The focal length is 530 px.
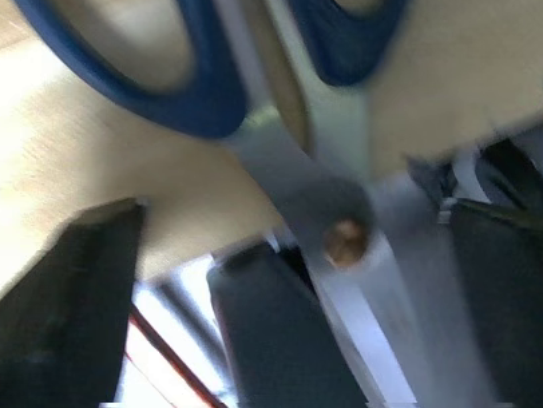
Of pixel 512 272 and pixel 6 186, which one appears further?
pixel 6 186

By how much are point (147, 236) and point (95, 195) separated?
14mm

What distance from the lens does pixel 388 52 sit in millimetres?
113

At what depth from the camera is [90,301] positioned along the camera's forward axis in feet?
0.246

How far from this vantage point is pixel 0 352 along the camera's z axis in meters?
0.063

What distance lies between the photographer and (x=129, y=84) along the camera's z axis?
10.1cm

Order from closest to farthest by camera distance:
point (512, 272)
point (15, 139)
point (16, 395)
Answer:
1. point (16, 395)
2. point (512, 272)
3. point (15, 139)

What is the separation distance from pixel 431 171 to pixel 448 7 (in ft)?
0.122

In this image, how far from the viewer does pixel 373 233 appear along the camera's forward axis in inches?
4.67

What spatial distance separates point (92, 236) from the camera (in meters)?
0.082

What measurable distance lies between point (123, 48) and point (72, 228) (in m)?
0.040

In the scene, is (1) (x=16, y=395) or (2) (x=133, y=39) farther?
(2) (x=133, y=39)

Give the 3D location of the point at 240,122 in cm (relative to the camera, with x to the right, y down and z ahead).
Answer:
(-0.7, -1.7, 10.8)

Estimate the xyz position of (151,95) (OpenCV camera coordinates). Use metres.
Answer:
(-0.024, -0.021, 0.102)

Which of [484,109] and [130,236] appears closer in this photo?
[130,236]

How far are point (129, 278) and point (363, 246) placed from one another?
0.051m

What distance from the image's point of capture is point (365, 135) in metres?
0.115

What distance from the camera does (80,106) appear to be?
10.7cm

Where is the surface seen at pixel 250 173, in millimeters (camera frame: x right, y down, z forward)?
(-5, -7, 113)

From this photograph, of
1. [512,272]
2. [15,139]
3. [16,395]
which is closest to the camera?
[16,395]

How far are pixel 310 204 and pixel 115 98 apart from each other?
47mm

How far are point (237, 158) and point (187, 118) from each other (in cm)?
1.4

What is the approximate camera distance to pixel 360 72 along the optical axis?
0.109 m
